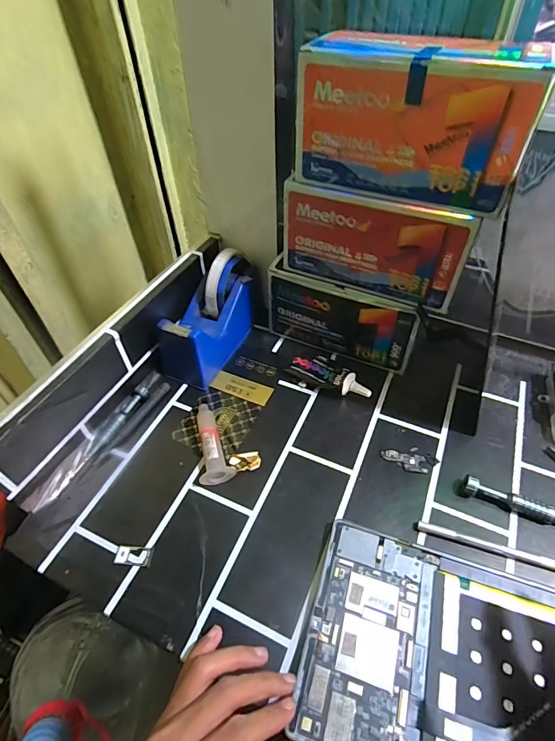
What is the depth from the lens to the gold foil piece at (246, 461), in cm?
38.7
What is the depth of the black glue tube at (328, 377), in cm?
45.2
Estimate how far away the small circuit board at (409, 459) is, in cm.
39.2
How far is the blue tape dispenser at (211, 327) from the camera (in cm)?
46.8
